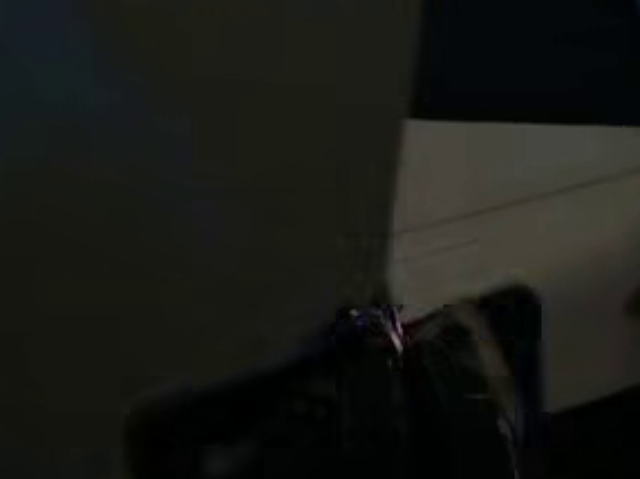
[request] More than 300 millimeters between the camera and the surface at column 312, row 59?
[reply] yes
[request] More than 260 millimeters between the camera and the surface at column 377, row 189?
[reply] yes
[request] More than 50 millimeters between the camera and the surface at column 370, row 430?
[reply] yes
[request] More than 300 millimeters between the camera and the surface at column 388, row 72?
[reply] yes
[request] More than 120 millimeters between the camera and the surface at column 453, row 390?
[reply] no
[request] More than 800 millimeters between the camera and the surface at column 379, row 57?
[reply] no
